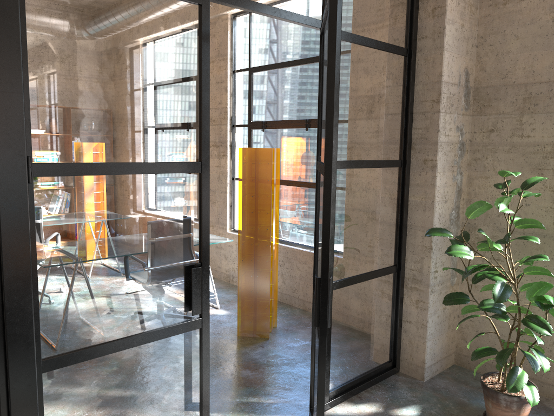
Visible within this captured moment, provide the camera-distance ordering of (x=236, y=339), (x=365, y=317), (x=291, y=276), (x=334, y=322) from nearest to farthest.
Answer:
1. (x=334, y=322)
2. (x=365, y=317)
3. (x=236, y=339)
4. (x=291, y=276)

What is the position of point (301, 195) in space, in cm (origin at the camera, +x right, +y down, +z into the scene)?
(25, -13, 493)

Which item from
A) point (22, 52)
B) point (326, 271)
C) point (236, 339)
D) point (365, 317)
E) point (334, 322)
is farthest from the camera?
point (236, 339)

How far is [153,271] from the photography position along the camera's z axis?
214 cm

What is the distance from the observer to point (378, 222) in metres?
3.27

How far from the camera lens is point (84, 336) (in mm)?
1956

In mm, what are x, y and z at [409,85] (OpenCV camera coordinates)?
(911, -844, 3305)

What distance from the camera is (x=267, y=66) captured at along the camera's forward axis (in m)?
5.15

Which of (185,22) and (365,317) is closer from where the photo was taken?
(185,22)

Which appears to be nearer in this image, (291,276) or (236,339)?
(236,339)

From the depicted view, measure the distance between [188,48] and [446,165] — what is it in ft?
6.61

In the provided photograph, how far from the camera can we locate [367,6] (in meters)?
2.95

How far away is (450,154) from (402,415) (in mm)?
1762

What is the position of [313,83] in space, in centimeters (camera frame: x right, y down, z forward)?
(36, -122, 470)

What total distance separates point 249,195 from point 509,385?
7.63 feet

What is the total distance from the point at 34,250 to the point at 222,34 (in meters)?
4.40

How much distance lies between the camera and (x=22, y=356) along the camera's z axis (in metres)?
1.77

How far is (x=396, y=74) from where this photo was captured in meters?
3.23

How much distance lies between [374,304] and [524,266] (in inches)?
41.8

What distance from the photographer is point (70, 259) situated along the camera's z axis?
1883mm

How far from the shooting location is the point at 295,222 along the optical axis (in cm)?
503

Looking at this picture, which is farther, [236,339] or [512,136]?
[236,339]

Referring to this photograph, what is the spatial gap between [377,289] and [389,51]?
160 cm
